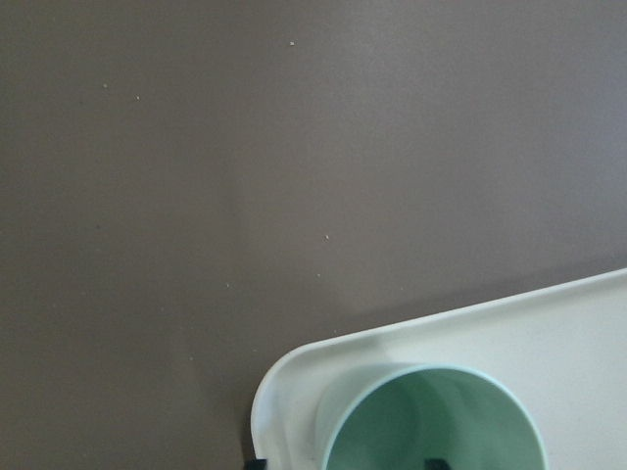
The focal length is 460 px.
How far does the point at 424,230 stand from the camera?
0.245m

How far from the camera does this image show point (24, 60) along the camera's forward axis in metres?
0.230

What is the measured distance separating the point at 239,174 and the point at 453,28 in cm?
15.2

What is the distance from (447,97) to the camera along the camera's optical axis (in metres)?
0.258

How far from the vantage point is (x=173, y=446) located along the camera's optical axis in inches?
8.39

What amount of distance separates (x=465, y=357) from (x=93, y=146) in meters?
0.218

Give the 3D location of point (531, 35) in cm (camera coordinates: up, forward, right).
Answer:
(12.1, 27.2, 13.0)

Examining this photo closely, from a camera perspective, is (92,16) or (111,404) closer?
(111,404)

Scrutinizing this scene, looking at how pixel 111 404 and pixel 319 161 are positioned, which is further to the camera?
pixel 319 161

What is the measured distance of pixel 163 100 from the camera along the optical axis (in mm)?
236

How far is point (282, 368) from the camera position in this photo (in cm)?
21.6

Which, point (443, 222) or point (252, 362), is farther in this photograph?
point (443, 222)

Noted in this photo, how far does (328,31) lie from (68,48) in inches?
5.41

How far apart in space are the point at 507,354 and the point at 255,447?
0.137 meters

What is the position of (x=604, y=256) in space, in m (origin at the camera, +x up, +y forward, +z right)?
(-0.010, 0.257, 0.165)

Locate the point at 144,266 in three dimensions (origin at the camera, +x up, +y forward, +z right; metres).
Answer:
(-0.014, 0.223, -0.083)

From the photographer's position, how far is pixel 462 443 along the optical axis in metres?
0.196

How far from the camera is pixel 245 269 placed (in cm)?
22.9

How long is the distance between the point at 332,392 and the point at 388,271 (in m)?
0.067

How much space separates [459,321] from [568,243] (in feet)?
0.263

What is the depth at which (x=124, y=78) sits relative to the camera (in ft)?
0.772
